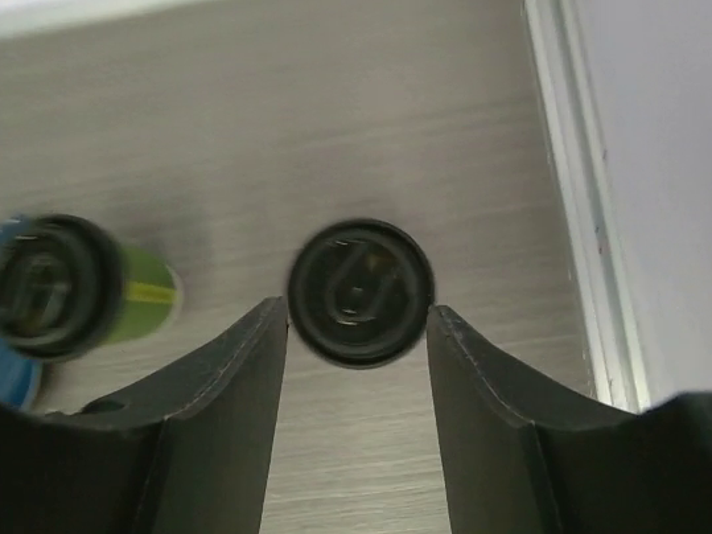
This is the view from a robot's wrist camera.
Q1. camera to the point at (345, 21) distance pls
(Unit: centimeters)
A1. 42.0 cm.

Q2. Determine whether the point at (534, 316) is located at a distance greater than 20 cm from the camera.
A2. yep

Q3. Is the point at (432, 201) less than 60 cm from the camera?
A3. yep

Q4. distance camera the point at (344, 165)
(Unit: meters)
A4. The depth is 0.407 m.

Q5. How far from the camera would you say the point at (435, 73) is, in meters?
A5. About 0.405 m.

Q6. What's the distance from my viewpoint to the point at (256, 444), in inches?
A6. About 4.4 in.

